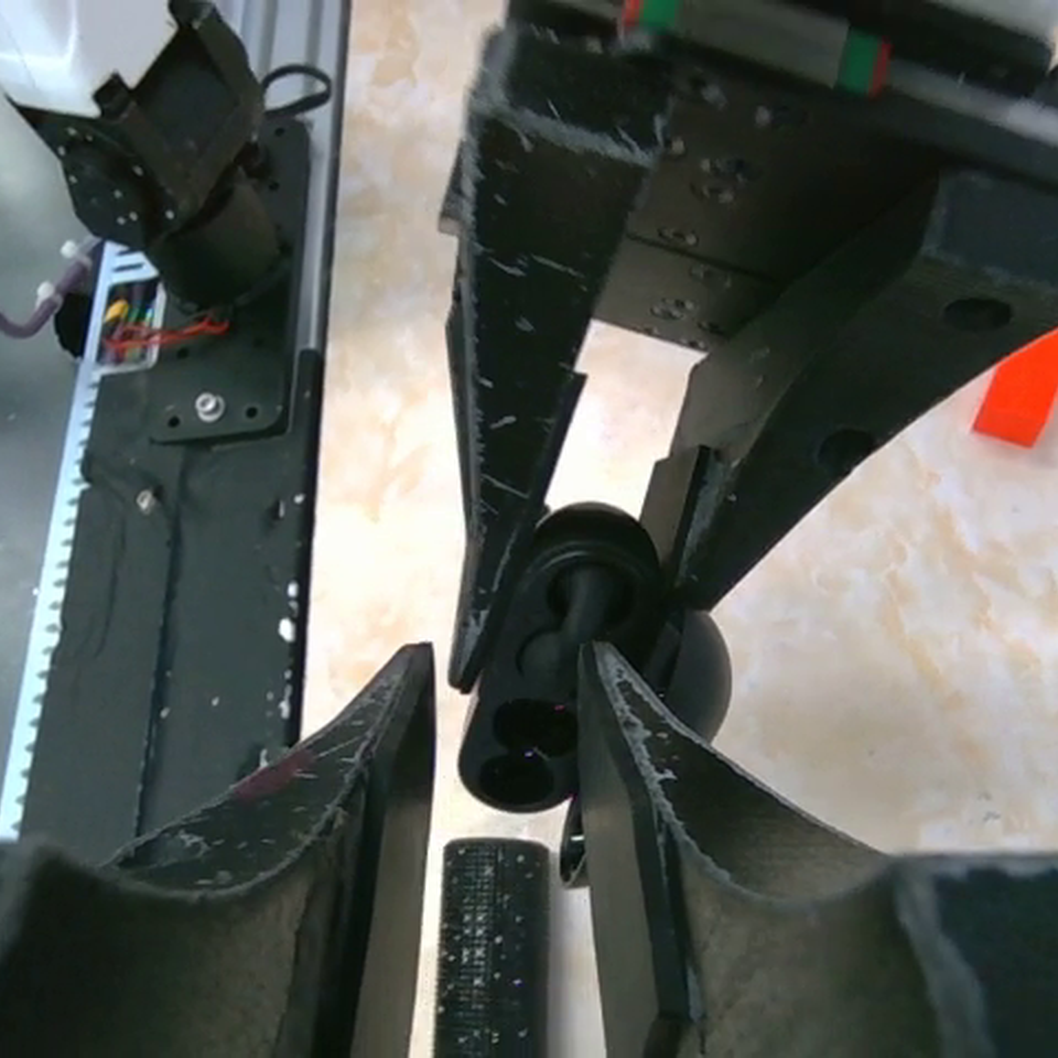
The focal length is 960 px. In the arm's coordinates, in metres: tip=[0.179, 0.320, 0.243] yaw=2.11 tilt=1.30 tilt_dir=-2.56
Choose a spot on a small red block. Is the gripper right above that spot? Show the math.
Small red block: at (1023, 424)
Where the gripper would land: (524, 695)
Error right in the picture ≈ 0.173 m
Error up in the picture ≈ 0.154 m
Picture right, in the arm's axes = (cos(yaw), sin(yaw)) = (cos(2.11), sin(2.11)) = (-0.513, 0.858)
Picture up, in the arm's axes = (-sin(yaw), cos(yaw)) = (-0.858, -0.513)
Move = error right × picture right + error up × picture up = 0.173 × (-0.513, 0.858) + 0.154 × (-0.858, -0.513) = (-0.221, 0.069) m
New position = tip + move = (0.179, 0.320) + (-0.221, 0.069) = (-0.042, 0.389) m
Distance to move = √((-0.221)² + 0.069²) = 0.232 m
Lined up (within 0.02 m)? 0.232 ≥ 0.02, so no
